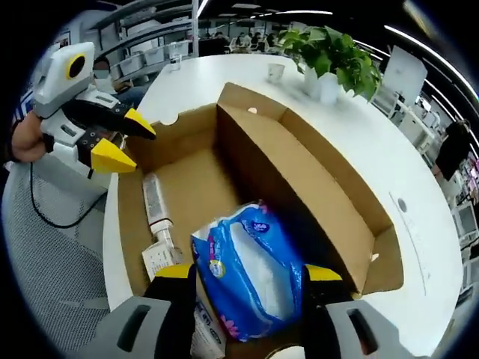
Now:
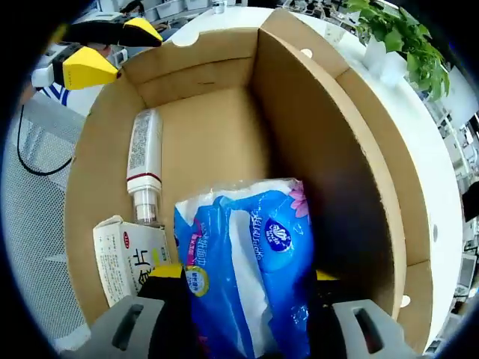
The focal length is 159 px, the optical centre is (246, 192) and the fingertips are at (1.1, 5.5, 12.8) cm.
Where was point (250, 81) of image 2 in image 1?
[216, 140]
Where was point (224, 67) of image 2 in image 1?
[196, 135]
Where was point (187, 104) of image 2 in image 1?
[175, 166]
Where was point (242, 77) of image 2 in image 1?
[210, 138]
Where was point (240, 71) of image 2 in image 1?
[208, 134]
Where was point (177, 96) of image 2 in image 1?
[167, 162]
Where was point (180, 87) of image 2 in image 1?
[168, 155]
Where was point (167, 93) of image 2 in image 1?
[159, 160]
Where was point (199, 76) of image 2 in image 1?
[180, 145]
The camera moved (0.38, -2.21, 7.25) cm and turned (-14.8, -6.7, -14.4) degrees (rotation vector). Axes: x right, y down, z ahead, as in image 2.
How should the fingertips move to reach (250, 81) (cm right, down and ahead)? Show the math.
Same point in image 1: (216, 140)
Lens distortion: too large to triangulate
Depth by eye: about 17.0 cm
Right of the camera: about 0.4 cm
Down from the camera: about -14.4 cm
From the fingertips = (right, down, depth) - fingertips = (0.4, -14.4, 17.0) - (1.1, 5.5, 12.8) = (-0.7, -19.9, 4.2) cm
Between the fingers? no
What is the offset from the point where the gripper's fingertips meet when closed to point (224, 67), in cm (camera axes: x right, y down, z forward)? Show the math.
Same point in image 1: (196, 135)
Lens distortion: too large to triangulate
Depth by eye: about 13.9 cm
Right of the camera: about -2.6 cm
Down from the camera: about -14.3 cm
From the fingertips = (right, down, depth) - fingertips = (-2.6, -14.3, 13.9) - (1.1, 5.5, 12.8) = (-3.7, -19.8, 1.1) cm
Between the fingers? no
